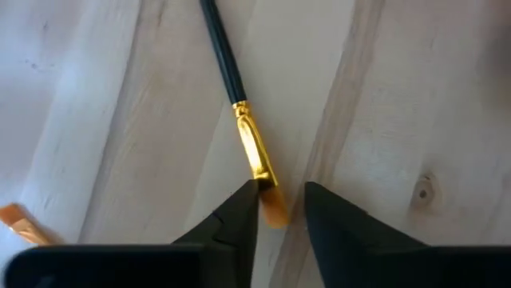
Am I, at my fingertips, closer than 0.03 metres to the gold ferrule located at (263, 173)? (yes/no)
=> Yes
